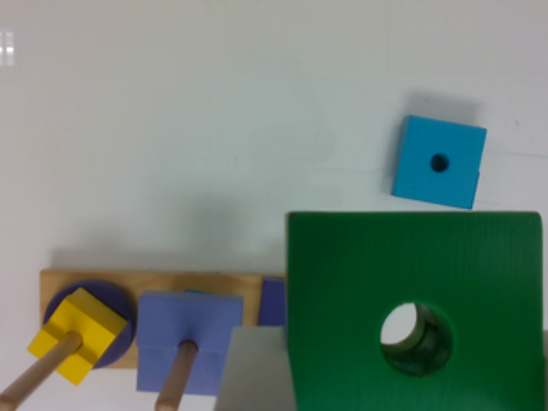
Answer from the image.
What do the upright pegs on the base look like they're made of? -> Light-coloured wood
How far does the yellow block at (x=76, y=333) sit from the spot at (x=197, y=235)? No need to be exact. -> ~13 cm
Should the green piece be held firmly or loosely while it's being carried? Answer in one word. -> Firmly
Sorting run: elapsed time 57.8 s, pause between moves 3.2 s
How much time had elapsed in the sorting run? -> 57.8 s
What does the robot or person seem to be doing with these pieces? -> They seem to be stacking colourful blocks with holes onto wooden pegs.
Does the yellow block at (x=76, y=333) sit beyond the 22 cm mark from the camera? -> yep
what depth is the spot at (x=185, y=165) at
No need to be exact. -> ~47 cm
